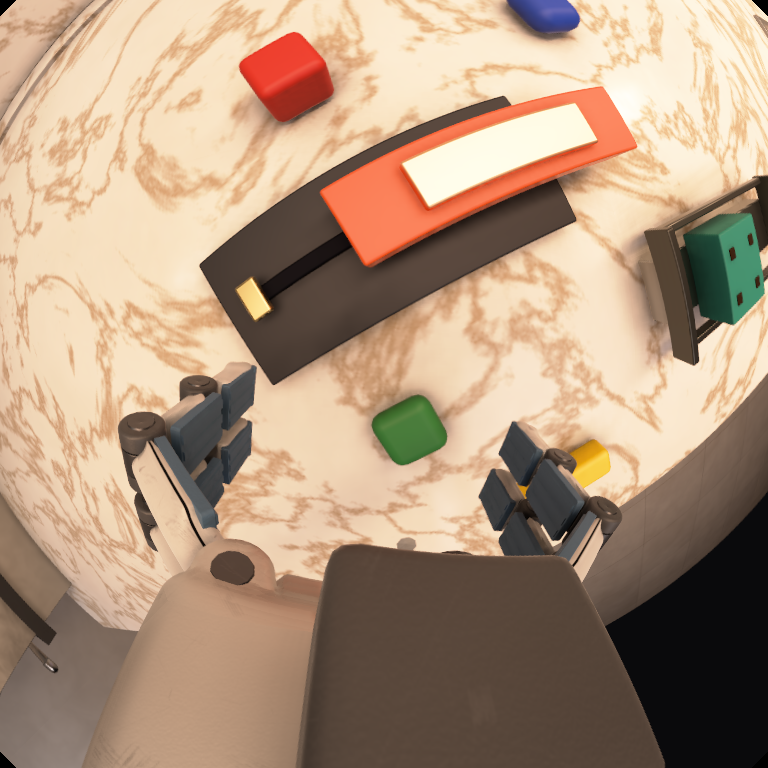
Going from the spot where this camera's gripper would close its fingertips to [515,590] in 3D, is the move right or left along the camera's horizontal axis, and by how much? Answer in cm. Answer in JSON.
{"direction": "right", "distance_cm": 1.7}

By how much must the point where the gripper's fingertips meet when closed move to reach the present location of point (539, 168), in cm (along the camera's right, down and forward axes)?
(9.1, -14.8, -1.0)

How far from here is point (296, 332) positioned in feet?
0.706

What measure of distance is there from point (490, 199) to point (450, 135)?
4.3 centimetres

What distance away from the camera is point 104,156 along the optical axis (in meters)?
0.170

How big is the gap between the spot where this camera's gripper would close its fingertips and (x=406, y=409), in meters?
0.087

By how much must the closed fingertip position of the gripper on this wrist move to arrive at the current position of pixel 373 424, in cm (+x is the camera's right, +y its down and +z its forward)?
(-0.5, 0.4, 9.2)

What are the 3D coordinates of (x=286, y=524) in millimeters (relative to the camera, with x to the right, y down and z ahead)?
(-101, 145, 298)

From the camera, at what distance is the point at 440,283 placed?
0.203m

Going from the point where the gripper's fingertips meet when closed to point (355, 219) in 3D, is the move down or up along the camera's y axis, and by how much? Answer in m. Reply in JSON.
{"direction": "up", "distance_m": 0.112}

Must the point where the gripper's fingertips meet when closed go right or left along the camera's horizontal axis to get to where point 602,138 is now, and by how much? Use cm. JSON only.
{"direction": "right", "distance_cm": 14.0}

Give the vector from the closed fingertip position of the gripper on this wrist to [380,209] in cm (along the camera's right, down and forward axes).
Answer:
(0.1, -11.7, 0.2)

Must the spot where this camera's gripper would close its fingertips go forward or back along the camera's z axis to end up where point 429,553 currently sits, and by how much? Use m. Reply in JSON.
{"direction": "back", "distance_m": 0.116}

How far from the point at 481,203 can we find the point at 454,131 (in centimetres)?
4.5

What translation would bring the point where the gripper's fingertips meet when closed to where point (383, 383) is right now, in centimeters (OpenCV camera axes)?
(0.2, -2.6, 9.9)

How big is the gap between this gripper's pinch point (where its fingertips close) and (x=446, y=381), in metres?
0.114

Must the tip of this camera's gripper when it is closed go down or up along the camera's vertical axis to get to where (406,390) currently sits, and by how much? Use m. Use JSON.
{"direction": "up", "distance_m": 0.021}

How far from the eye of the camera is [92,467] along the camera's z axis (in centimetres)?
29.0

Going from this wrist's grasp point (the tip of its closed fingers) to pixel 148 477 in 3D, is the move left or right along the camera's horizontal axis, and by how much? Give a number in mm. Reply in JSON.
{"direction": "left", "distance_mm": 55}

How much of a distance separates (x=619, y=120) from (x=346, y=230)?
202 millimetres
